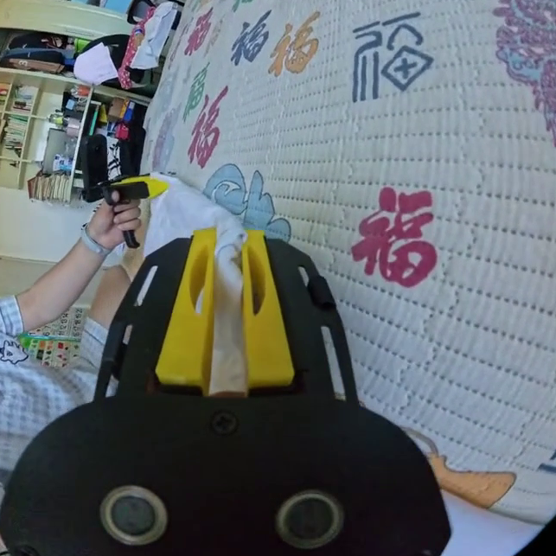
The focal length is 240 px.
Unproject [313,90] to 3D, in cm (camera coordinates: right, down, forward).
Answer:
(3.0, -12.2, 13.3)

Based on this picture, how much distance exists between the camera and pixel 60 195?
144.7 centimetres

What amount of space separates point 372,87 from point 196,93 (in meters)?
0.310

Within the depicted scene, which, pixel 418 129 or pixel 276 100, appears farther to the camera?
pixel 276 100

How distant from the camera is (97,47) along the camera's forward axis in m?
0.785

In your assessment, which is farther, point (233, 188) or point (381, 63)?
point (233, 188)

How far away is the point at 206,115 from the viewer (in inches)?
9.95

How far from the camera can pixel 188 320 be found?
7.3 centimetres

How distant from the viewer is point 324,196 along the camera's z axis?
0.135m

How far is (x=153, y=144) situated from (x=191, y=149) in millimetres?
312

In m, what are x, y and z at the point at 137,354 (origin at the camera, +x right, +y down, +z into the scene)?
(-0.039, 0.024, 0.061)

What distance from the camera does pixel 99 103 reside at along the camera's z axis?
4.324ft

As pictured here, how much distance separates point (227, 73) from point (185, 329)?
29.2cm

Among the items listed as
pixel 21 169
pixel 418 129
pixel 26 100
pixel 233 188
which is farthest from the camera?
pixel 21 169

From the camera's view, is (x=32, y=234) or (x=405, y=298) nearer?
(x=405, y=298)

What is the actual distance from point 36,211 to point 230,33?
2816 mm

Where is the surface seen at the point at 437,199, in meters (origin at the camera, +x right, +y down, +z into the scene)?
(0.070, -0.030, 0.091)

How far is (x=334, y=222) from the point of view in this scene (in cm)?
13.2

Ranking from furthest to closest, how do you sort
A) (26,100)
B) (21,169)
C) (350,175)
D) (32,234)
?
(32,234) → (21,169) → (26,100) → (350,175)

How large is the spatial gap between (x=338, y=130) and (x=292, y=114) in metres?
0.046

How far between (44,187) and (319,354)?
2435mm

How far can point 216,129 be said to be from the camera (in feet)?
0.751

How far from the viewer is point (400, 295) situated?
105 millimetres
